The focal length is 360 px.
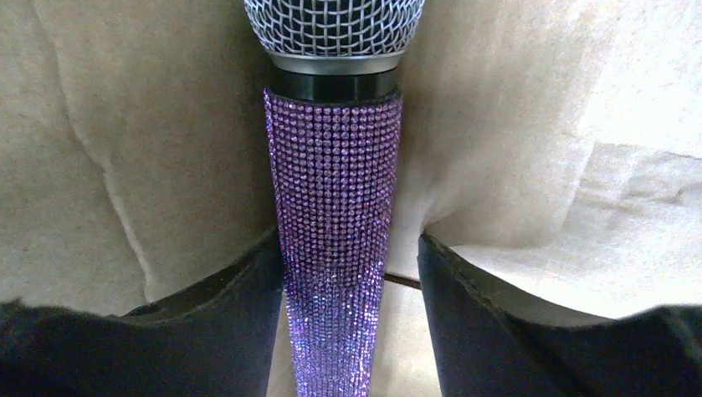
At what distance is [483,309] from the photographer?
0.075 meters

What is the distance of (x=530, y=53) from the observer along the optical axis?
106mm

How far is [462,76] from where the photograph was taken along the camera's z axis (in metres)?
0.113

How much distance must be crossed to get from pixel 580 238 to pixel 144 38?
0.164 metres

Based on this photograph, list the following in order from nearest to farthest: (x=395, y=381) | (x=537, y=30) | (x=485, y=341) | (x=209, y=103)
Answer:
(x=485, y=341) < (x=537, y=30) < (x=209, y=103) < (x=395, y=381)

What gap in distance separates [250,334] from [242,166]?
7.2 centimetres

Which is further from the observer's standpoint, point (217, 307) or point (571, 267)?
point (571, 267)

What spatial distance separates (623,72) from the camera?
10.4 cm

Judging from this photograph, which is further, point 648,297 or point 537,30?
point 648,297

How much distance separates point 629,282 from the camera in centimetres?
13.6

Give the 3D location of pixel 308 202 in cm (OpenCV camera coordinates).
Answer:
(-1.3, 0.1, 10.7)

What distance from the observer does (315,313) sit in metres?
0.129

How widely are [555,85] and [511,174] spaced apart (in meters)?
0.032

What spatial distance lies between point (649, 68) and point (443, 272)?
83 millimetres

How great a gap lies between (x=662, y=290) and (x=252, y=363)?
15.1 cm

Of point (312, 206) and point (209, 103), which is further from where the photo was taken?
point (209, 103)

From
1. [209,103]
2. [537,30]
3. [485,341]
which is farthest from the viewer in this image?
[209,103]

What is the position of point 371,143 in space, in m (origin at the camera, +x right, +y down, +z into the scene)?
(0.006, -0.015, 0.099)

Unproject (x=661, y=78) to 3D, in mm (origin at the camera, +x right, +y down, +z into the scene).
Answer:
(90, -34, 102)

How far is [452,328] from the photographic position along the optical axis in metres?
0.100

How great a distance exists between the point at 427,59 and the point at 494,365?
8.8cm

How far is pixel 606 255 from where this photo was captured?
0.132 metres

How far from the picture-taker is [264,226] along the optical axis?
160mm
